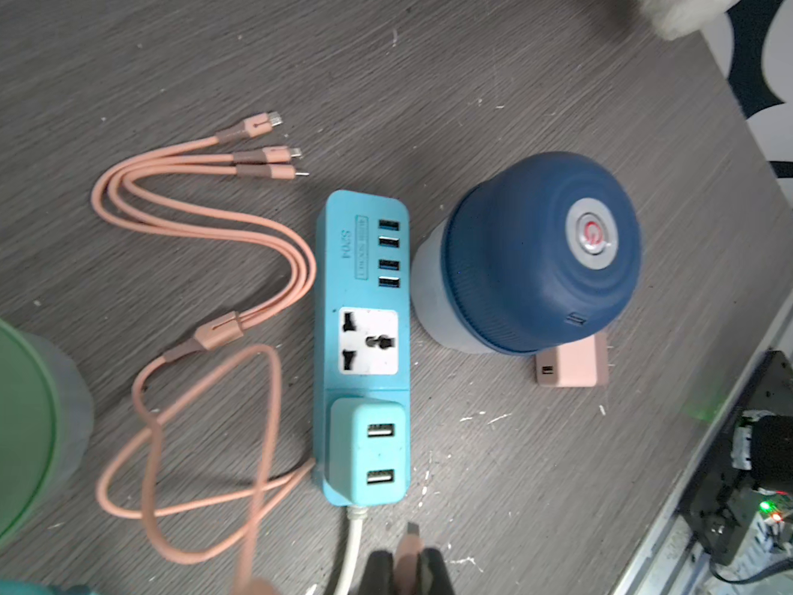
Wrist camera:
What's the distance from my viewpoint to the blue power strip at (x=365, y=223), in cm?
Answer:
21.9 cm.
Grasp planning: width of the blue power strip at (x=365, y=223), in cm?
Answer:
5.1 cm.
